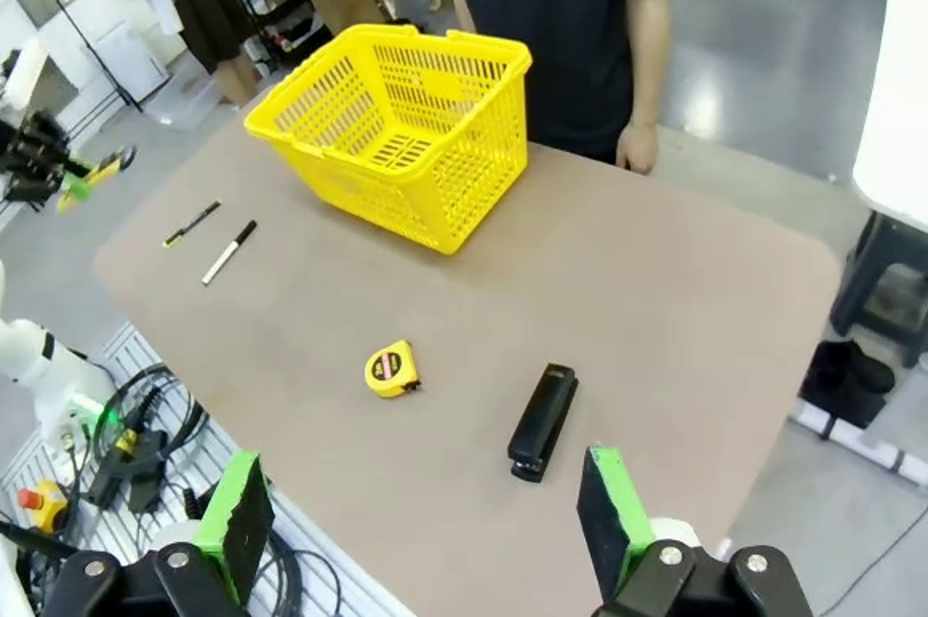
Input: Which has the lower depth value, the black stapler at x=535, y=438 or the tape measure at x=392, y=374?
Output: The black stapler.
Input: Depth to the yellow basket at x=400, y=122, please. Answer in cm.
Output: About 94.7 cm.
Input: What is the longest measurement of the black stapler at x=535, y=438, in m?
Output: About 0.120 m.
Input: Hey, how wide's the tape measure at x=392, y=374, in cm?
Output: About 5.9 cm.
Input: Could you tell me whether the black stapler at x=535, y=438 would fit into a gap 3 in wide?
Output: Yes.
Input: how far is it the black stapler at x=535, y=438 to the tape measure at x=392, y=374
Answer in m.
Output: About 0.190 m.
